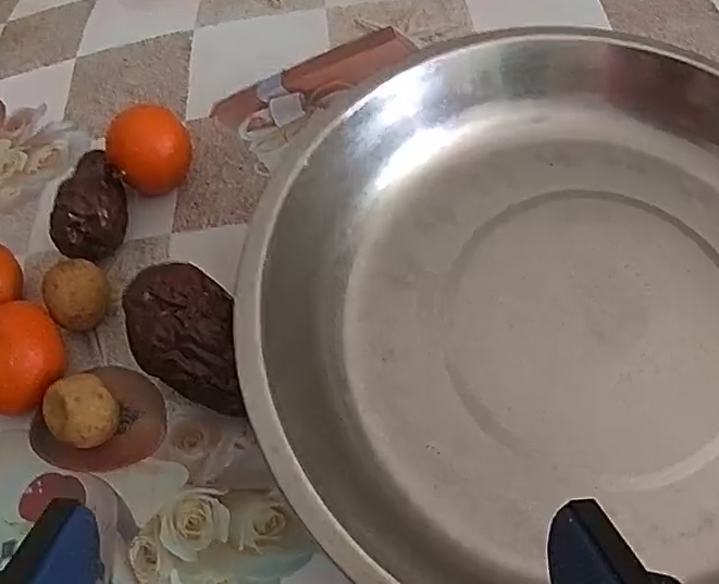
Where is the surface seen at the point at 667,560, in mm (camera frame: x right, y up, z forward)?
(95, -80, 176)

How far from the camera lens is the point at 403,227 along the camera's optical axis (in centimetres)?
24.6

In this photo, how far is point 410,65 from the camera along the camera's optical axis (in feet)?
0.806

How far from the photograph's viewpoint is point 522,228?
0.243 metres

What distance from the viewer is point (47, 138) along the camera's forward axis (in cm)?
29.9

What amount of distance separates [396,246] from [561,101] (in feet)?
0.316

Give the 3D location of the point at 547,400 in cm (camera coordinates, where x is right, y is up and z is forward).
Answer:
(6.1, -3.5, 20.9)

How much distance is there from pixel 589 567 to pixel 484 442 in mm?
107

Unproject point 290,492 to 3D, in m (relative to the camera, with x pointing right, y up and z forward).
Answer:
(-0.017, -0.052, 0.166)

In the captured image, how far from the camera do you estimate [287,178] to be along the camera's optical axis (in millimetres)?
221

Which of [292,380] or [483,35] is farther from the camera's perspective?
[483,35]

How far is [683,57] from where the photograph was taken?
0.791ft

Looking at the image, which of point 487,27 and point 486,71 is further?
point 487,27

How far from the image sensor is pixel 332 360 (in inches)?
8.50

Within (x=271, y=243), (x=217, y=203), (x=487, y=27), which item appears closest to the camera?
(x=271, y=243)

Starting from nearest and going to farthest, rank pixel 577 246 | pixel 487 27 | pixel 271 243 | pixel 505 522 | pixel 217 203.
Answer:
1. pixel 505 522
2. pixel 271 243
3. pixel 577 246
4. pixel 217 203
5. pixel 487 27

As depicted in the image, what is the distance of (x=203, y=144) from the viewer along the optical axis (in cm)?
28.1

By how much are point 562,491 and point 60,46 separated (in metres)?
0.334

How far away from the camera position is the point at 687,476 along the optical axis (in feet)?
0.624

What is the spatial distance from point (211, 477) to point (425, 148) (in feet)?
0.479

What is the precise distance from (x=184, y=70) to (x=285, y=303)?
15.9 cm

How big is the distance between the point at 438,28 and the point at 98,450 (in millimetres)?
234

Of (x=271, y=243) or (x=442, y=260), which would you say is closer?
(x=271, y=243)
